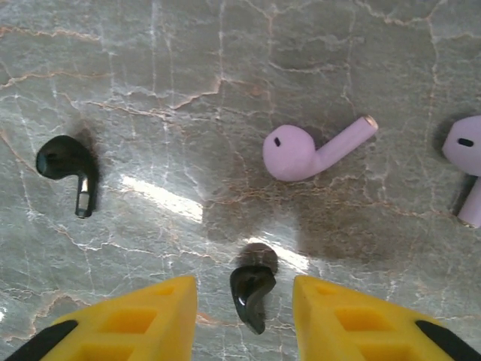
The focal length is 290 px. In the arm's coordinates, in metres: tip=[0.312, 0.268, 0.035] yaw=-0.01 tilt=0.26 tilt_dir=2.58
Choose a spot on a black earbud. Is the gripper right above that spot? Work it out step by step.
Black earbud: at (251, 281)
Going straight down, the gripper lands at: (251, 266)
Error right in the picture ≈ 0.000 m
Error up in the picture ≈ -0.004 m
Picture right, in the arm's axes = (cos(yaw), sin(yaw)) = (cos(-0.01), sin(-0.01)) = (1.000, -0.010)
Picture up, in the arm's axes = (-sin(yaw), cos(yaw)) = (0.010, 1.000)
Move = error right · picture right + error up · picture up = 0.000 · (1.000, -0.010) + (-0.004) · (0.010, 1.000) = (0.000, -0.004) m
Goal = tip + move = (0.312, 0.268) + (0.000, -0.004) = (0.312, 0.264) m
Length of the move = √(0.000² + (-0.004)²) = 0.004 m
Lined up (within 0.02 m)? 0.004 < 0.02, so yes
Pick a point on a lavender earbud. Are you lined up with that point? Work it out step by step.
Lavender earbud: at (461, 148)
Going straight down, the gripper lands at: (251, 266)
Error right in the picture ≈ 0.057 m
Error up in the picture ≈ 0.046 m
Picture right, in the arm's axes = (cos(yaw), sin(yaw)) = (cos(-0.01), sin(-0.01)) = (1.000, -0.010)
Picture up, in the arm's axes = (-sin(yaw), cos(yaw)) = (0.010, 1.000)
Move = error right · picture right + error up · picture up = 0.057 · (1.000, -0.010) + 0.046 · (0.010, 1.000) = (0.057, 0.045) m
Goal = tip + move = (0.312, 0.268) + (0.057, 0.045) = (0.369, 0.313) m
Length of the move = √(0.057² + 0.045²) = 0.073 m
Lined up (within 0.02 m)? 0.073 ≥ 0.02, so no
